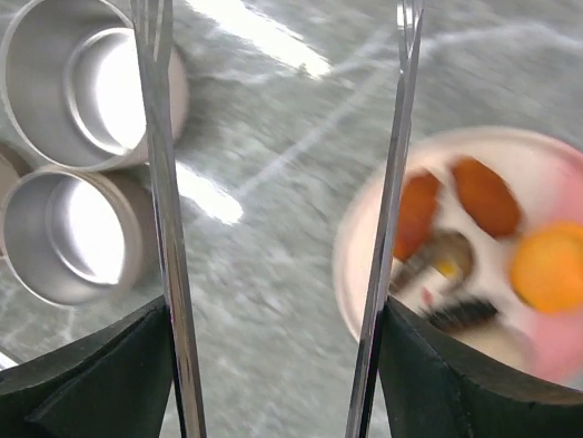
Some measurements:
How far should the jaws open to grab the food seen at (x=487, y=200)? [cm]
Best guess: 3.0 centimeters.
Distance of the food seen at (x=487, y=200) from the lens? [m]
The food seen at (x=487, y=200) sits about 0.300 meters away.
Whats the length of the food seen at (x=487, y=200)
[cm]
It's about 6.4 centimeters long.
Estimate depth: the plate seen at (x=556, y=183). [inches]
11.8 inches.
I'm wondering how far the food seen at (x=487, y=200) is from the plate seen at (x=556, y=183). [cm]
I'd say 5.0 centimeters.
